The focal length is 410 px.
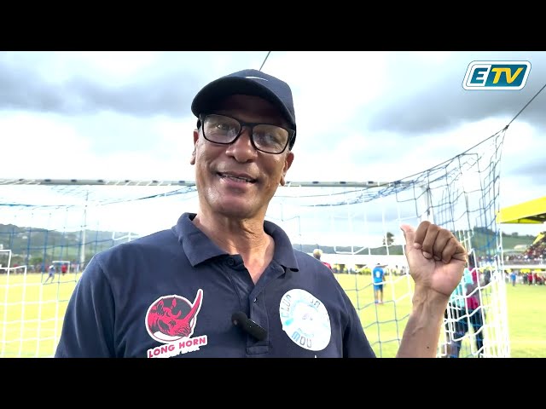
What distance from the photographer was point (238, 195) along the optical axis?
3.57 feet

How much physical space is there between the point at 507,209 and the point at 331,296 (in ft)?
16.8

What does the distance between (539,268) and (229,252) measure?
15.8 metres

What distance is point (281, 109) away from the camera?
108 centimetres

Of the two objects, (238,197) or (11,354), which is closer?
(238,197)

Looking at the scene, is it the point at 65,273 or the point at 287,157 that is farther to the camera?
the point at 65,273

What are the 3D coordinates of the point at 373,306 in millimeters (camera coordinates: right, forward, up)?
(1931, 7852, -1964)

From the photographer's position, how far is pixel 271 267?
3.68ft

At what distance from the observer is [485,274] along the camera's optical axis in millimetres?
3783

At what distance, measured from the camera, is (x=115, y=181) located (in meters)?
3.60

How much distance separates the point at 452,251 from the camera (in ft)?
3.58

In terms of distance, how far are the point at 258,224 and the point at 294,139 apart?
27 centimetres

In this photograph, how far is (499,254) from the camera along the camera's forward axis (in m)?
3.40

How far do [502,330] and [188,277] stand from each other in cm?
379

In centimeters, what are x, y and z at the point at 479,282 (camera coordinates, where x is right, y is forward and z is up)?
(188, 370, -71)

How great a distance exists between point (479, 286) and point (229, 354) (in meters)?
3.29

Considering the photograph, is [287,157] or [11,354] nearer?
[287,157]

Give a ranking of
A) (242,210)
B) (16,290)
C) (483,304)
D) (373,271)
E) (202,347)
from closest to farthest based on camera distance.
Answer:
(202,347)
(242,210)
(483,304)
(373,271)
(16,290)

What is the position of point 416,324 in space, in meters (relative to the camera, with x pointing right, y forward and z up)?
(0.39, 1.11, -0.33)

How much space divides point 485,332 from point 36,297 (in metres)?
10.3

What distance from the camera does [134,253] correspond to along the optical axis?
1.03 meters

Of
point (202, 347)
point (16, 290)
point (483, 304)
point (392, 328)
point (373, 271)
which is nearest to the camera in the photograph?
point (202, 347)

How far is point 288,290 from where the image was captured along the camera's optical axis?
1.11 m
